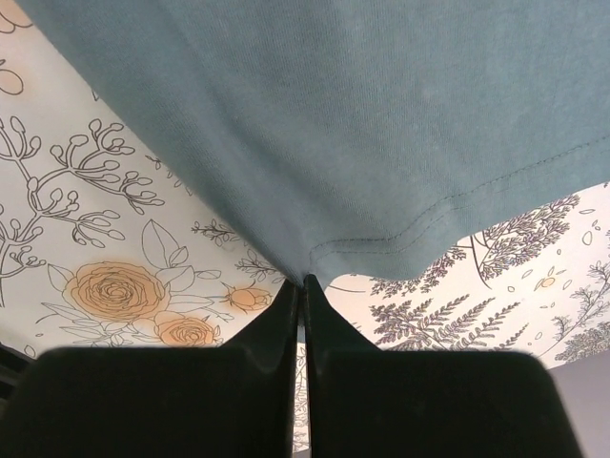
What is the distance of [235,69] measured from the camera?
108mm

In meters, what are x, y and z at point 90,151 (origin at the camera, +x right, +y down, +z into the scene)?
(-0.068, -0.026, 0.117)

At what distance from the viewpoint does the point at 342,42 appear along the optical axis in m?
0.11

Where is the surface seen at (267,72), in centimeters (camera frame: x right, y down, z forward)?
(-1.1, -4.7, 11.0)

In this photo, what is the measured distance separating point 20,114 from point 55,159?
0.051 feet

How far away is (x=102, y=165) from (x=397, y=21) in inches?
3.96

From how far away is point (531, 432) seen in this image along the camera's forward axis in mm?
29

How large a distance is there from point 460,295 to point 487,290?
1.5 cm

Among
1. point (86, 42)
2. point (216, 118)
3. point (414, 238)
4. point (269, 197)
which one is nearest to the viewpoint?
point (86, 42)

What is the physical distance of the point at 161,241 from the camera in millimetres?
145

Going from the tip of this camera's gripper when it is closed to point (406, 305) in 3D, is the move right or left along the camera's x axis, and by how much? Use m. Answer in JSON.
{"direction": "right", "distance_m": 0.055}

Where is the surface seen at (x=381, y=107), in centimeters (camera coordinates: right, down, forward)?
(2.5, -4.1, 12.1)

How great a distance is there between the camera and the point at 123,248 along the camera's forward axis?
5.67 inches

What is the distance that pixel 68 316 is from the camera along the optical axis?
0.17m

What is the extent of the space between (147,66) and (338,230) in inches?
3.55

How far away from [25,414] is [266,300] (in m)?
0.15

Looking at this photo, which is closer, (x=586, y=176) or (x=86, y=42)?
(x=86, y=42)

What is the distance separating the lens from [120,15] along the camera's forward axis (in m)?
0.09

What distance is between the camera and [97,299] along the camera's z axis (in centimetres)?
16.0

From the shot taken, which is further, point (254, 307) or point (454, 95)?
point (254, 307)

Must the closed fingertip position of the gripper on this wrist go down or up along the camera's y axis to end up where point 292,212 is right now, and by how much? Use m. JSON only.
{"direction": "up", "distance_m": 0.027}

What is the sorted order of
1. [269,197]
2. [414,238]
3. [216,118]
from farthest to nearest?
[414,238] > [269,197] > [216,118]

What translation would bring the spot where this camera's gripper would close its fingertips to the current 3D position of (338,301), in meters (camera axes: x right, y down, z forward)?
(0.018, 0.015, 0.037)

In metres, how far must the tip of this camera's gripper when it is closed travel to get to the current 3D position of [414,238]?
0.05

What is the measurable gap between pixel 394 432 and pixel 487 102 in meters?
0.12

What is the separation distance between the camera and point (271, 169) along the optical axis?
132 millimetres
